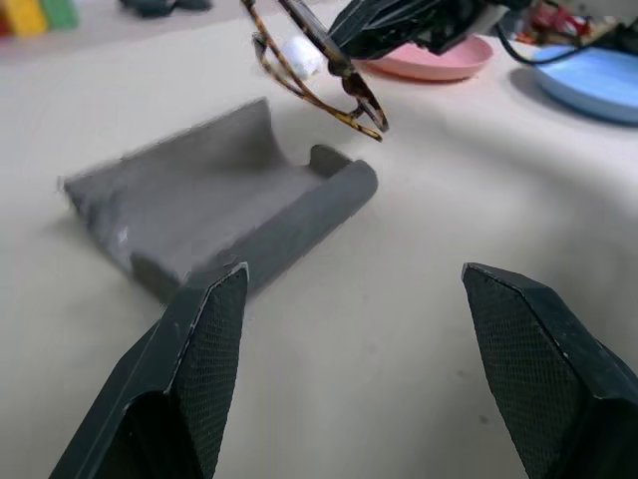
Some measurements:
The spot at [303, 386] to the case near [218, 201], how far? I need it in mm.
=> 138
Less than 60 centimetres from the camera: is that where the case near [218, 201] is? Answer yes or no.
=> yes
